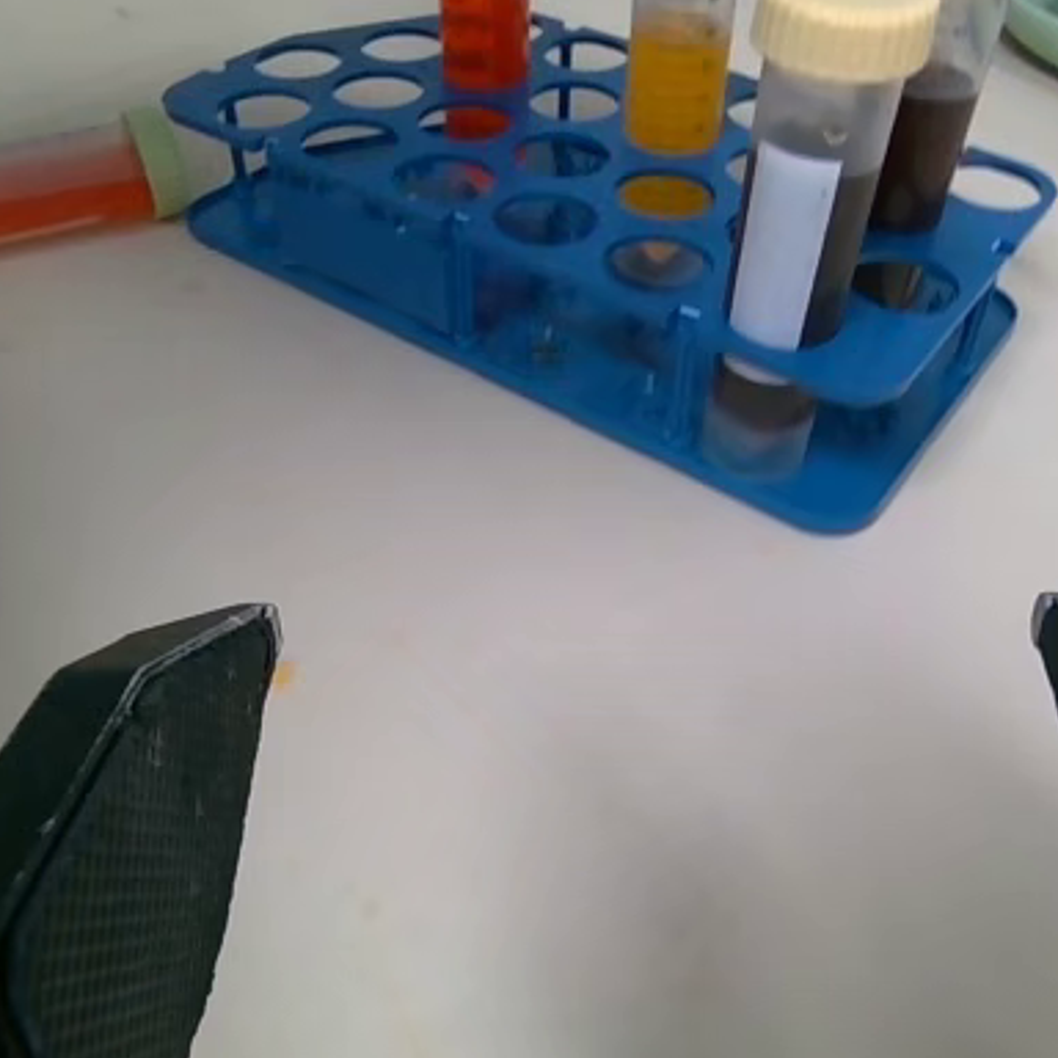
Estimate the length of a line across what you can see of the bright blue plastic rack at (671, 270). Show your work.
Actual span ≈ 24.8 cm
Endpoints: (169, 114), (982, 367)
Span in the image = sqrt((982 - 169)^2 + (367 - 114)^2) = 851 px
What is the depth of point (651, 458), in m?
0.285
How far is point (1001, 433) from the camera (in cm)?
29.7
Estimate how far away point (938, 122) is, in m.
0.253
